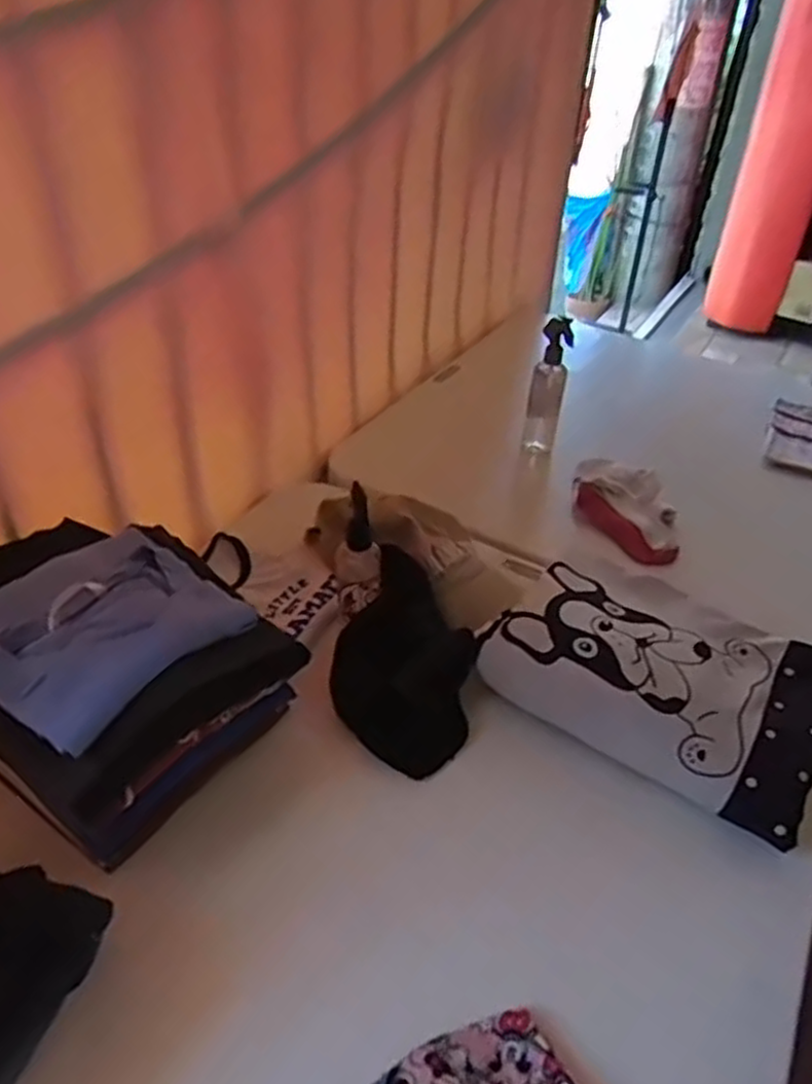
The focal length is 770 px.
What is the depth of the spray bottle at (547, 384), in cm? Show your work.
Endpoints: (562, 316), (534, 453)
Physical size ≈ 20.7 cm
Apparent size = √((562 − 534)² + (453 − 316)²) = 140 px
Depth = focal length × physical size ÷ apparent size = 770 × 20.7 ÷ 140 = 113.8 cm
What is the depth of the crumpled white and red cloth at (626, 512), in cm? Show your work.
Endpoints: (642, 468), (642, 565)
Physical size ≈ 13.1 cm
Apparent size = 565 − 468 = 97 px
Depth = focal length × physical size ÷ apparent size = 770 × 13.1 ÷ 97 = 104.0 cm
